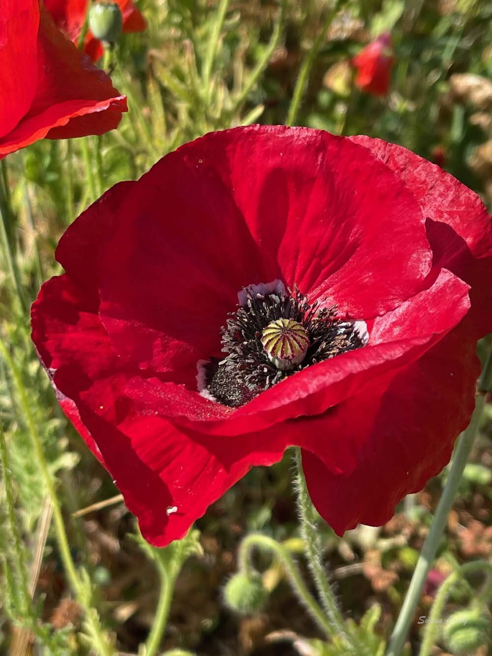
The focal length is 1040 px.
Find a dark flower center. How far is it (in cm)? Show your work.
Location: (273, 344)
Edge pixels: (204, 379), (335, 313)
Span in the image = sqrt((335 - 204)**2 + (379 - 313)**2) = 147 px
Real span ~ 2.9 cm
Distance from the camera = focal length * real span / span in the image = 1040 * 2.9 / 147 = 20.5 cm
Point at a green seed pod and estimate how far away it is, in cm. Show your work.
Location: (245, 593)
Edge pixels: (224, 593), (267, 594)
Span in the image = sqrt((267 - 224)**2 + (594 - 593)**2) = 43 px
Real span ~ 1.0 cm
Distance from the camera = focal length * real span / span in the image = 1040 * 1.0 / 43 = 24.2 cm
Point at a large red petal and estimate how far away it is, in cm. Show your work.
Location: (198, 458)
Edge pixels: (73, 419), (453, 399)
Span in the image = sqrt((453 - 73)**2 + (419 - 399)**2) = 381 px
Real span ~ 6.3 cm
Distance from the camera = focal length * real span / span in the image = 1040 * 6.3 / 381 = 17.2 cm
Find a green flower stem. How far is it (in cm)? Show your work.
Location: (316, 553)
Edge pixels: (296, 447), (352, 647)
Span in the image = sqrt((352 - 296)**2 + (647 - 447)**2) = 208 px
Real span ~ 3.9 cm
Distance from the camera = focal length * real span / span in the image = 1040 * 3.9 / 208 = 19.5 cm
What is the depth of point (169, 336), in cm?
19.8
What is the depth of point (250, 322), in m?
0.211
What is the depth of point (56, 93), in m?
0.196
